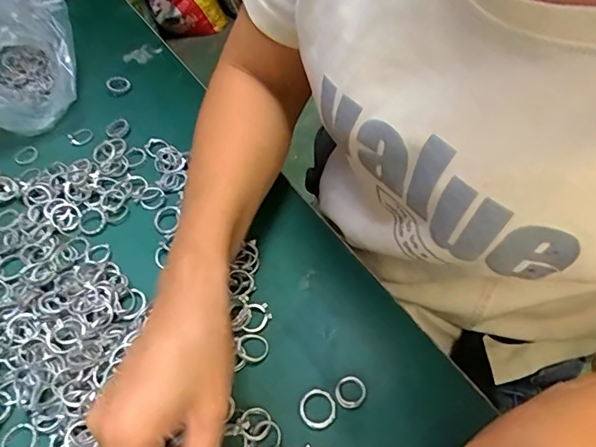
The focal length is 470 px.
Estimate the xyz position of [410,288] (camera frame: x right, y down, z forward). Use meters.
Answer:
(0.087, 0.050, 0.359)

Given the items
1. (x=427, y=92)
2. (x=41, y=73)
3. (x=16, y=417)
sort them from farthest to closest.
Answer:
(x=41, y=73), (x=16, y=417), (x=427, y=92)

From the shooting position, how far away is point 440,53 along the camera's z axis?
0.214 m

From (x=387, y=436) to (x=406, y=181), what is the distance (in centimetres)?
16.8

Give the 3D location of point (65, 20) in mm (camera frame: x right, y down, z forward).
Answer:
(-249, -217, 505)

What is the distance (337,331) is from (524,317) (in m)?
0.138

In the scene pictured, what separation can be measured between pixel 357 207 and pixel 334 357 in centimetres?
11.5

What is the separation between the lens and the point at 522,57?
0.192 m

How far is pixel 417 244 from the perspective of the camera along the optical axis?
0.273m

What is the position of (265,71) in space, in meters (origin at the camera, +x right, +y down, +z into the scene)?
(-0.025, -0.117, 0.360)

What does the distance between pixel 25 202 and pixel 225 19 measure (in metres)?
1.791

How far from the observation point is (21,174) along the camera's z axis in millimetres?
461

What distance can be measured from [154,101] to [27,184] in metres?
0.156

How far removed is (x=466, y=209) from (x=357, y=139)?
0.071 meters

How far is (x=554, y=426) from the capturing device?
0.741 feet

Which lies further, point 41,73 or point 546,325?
point 41,73

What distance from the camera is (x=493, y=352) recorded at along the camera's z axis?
39.1 centimetres

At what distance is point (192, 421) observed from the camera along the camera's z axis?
22.7cm

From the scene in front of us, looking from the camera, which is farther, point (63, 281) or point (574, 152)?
point (63, 281)

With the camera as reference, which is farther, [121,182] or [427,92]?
[121,182]

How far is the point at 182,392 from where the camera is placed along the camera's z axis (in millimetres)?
223

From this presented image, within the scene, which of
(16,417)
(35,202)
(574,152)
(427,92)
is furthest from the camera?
(35,202)

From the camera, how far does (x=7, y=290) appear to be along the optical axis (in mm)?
381
